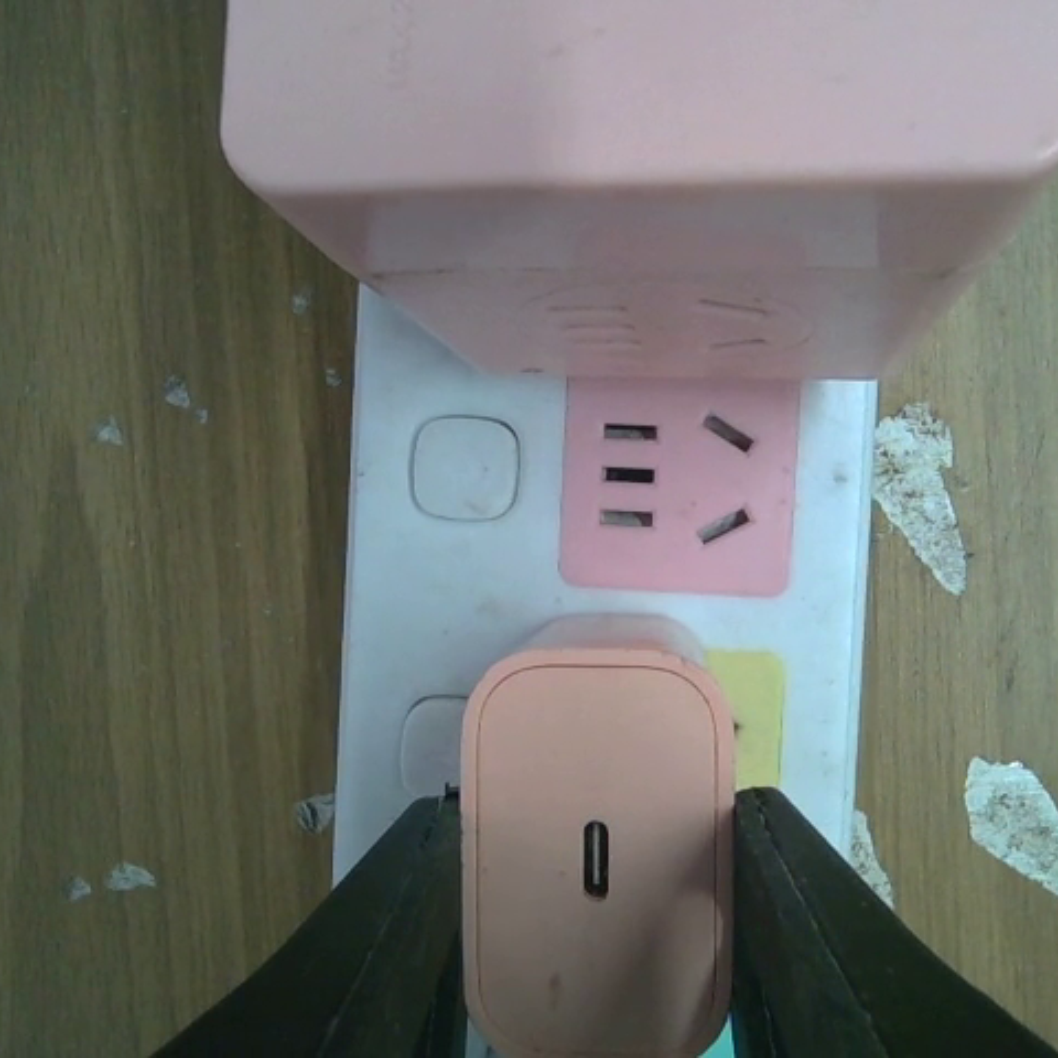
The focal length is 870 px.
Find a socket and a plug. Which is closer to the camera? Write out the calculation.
Socket: at (389, 596), depth ≈ 12.8 cm
Plug: at (598, 750), depth ≈ 8.6 cm
Depths: 8.6 < 12.8
Closer to the camera: plug
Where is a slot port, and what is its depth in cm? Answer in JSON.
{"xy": [598, 856], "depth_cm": 8.6}
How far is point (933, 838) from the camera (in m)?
0.154
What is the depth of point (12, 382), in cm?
16.2
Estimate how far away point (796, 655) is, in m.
0.125
